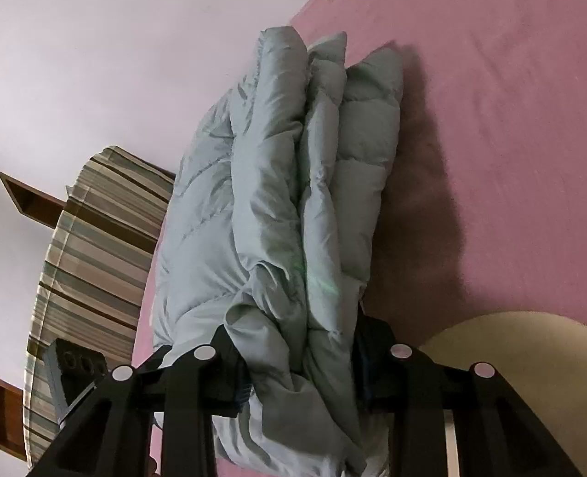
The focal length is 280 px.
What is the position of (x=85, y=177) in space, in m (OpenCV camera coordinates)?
(-0.872, -0.243, 0.935)

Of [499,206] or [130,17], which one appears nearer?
[499,206]

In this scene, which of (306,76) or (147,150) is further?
(147,150)

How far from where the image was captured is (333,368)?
0.287 ft

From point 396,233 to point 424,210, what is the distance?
0.02 m

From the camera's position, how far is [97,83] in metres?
0.71

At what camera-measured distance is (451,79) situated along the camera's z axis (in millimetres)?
112

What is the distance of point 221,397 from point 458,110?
0.478 ft

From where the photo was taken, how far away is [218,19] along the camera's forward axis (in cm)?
53.8

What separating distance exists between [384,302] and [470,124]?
0.09 m

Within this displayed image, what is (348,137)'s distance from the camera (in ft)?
0.45

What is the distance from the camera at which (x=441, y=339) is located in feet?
0.30

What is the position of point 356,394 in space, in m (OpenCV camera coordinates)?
(0.021, 0.054, 0.086)

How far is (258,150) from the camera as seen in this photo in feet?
0.41

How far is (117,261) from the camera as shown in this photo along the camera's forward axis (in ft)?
3.09

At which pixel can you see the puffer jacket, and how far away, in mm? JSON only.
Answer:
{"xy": [290, 204], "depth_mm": 115}

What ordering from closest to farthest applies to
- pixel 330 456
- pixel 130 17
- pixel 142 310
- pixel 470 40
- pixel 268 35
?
pixel 330 456 < pixel 470 40 < pixel 268 35 < pixel 130 17 < pixel 142 310

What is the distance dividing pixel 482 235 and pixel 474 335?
3.6cm
